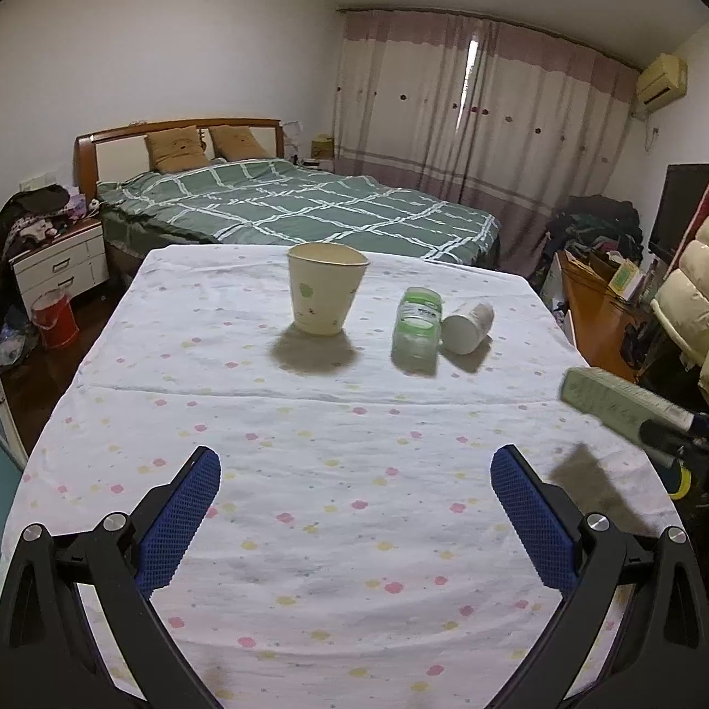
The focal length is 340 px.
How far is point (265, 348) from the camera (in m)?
0.327
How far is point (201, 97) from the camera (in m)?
1.809
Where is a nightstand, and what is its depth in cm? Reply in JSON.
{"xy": [71, 262], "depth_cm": 130.3}
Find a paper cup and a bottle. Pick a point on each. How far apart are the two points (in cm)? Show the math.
Paper cup: pixel (325, 271), depth ≈ 30.9 cm
Bottle: pixel (419, 313), depth ≈ 33.3 cm
Difference across the image ≈ 10.0 cm
Depth difference = 33.3 - 30.9 = 2.4 cm
Straight-line distance = √(difference across the image² + depth difference²) = √(10.0² + 2.4²) = 10.3 cm
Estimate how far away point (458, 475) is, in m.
0.241
